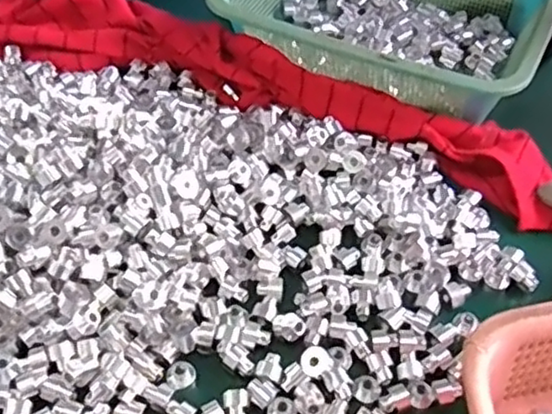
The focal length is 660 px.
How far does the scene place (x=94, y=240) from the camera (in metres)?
0.444

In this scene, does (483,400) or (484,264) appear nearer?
(483,400)

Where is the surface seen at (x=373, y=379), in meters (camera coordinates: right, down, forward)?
(0.059, 0.103, 0.398)

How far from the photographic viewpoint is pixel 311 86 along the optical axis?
0.521m

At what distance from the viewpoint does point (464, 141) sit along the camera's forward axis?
0.506m

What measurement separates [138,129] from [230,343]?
0.172m

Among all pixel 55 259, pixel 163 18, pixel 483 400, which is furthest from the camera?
pixel 163 18

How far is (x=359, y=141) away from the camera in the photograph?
0.521m

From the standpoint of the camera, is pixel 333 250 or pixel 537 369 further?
pixel 333 250

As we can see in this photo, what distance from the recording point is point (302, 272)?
1.462 feet

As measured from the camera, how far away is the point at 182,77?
0.567 meters

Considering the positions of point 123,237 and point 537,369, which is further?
point 123,237

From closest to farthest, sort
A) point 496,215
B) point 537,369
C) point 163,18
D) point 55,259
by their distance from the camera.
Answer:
point 537,369 < point 55,259 < point 496,215 < point 163,18

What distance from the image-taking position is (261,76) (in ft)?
1.757

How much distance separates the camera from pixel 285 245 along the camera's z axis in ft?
1.512

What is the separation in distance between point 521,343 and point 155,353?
212 millimetres

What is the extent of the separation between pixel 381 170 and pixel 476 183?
76 millimetres

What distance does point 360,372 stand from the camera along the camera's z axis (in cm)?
40.4

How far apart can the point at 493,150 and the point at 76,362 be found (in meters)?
0.327

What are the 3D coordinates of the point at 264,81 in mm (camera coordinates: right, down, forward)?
(-9, -101, 535)

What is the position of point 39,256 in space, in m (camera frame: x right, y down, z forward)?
(-0.147, 0.031, 0.423)

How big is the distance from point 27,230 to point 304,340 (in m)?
0.190

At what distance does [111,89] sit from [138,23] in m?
0.078
